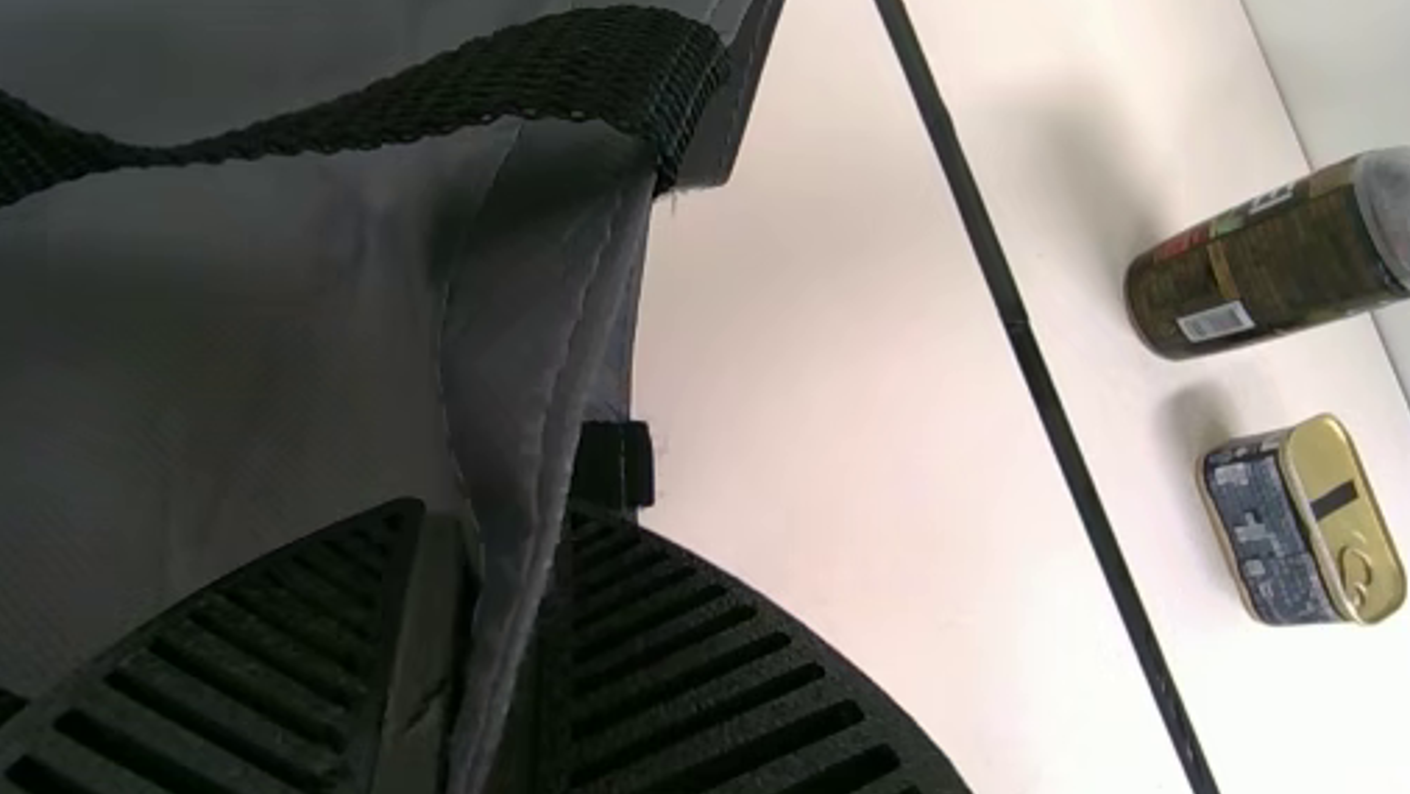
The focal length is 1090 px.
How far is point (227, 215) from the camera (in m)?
0.31
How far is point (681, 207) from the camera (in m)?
0.45
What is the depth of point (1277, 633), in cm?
56.5
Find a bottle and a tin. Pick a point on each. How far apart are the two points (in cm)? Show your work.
Bottle: pixel (1344, 243), depth ≈ 47.5 cm
Tin: pixel (1305, 539), depth ≈ 52.6 cm
Gap across the image ≈ 13.6 cm
Depth gap = 52.6 − 47.5 = 5.1 cm
Total distance = √(gap across the image² + depth gap²) = √(13.6² + 5.1²) = 14.5 cm
